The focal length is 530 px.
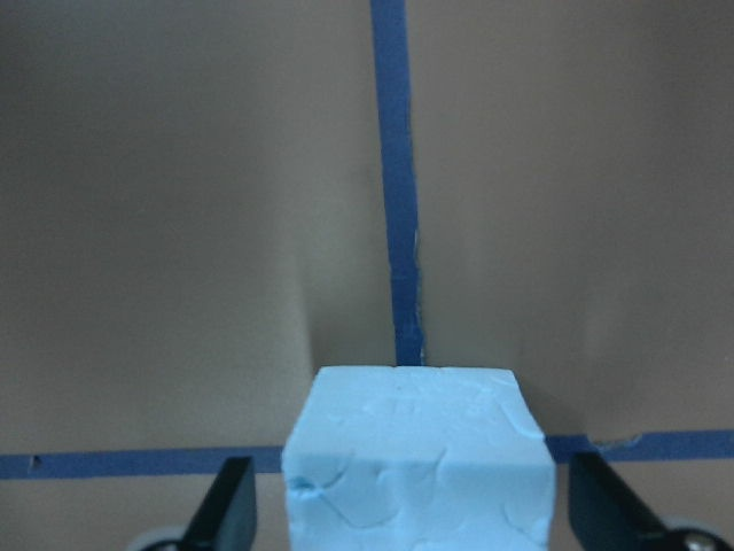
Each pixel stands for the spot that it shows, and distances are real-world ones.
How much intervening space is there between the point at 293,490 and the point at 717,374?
0.133 m

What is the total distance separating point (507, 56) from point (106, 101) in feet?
0.409

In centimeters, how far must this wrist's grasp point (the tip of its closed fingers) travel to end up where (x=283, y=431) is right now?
4.6

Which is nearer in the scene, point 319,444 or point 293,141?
point 319,444

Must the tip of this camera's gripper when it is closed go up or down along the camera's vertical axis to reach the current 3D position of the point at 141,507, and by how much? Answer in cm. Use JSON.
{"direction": "down", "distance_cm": 2.6}

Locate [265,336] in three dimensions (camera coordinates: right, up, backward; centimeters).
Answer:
(-3.4, -2.0, -17.7)

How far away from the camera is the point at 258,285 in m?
0.174

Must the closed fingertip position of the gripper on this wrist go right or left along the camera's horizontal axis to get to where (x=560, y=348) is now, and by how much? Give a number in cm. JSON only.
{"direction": "right", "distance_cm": 4.8}

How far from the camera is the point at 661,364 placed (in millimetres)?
164

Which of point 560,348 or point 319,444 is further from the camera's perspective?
point 560,348

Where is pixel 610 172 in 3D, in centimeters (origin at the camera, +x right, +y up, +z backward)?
(7.1, 3.0, -15.6)

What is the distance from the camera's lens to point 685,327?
162 mm

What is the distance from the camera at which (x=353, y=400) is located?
0.147 metres

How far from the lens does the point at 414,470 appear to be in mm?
112

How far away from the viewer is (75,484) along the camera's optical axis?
0.194m

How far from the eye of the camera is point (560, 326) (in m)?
0.166

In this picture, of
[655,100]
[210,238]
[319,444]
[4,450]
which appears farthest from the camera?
[4,450]

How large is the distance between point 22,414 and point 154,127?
0.115 meters

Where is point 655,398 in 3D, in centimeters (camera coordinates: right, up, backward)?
(8.9, -3.8, -16.6)

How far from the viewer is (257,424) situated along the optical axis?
18.2 cm

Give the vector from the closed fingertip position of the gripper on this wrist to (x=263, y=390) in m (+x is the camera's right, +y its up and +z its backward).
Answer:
(-0.048, 0.019, -0.020)

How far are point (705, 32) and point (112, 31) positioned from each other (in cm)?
17.4

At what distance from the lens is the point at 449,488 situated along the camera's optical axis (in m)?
0.112

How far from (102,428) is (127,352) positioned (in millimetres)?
31

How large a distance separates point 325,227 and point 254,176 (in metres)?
0.028

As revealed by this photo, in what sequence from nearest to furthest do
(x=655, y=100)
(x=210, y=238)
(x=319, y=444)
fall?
(x=319, y=444) < (x=655, y=100) < (x=210, y=238)

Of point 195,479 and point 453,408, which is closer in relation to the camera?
point 453,408
